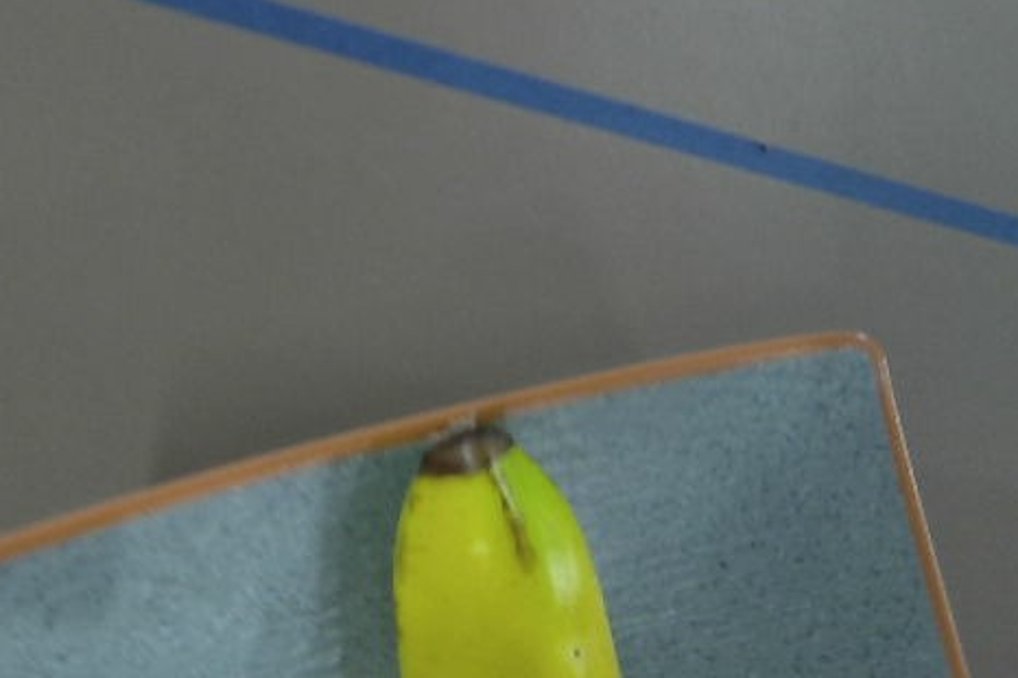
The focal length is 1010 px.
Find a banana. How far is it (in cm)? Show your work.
Location: (510, 663)
Opposite edges: (400, 633), (602, 596)
Apparent span = √((602 − 400)² + (633 − 596)²) = 205 px
Real span ≈ 3.8 cm
Distance from the camera = focal length × real span ÷ apparent span = 1010 × 3.8 ÷ 205 = 18.7 cm
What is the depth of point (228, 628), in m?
0.19
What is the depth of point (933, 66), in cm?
33.5
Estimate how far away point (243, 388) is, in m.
0.24
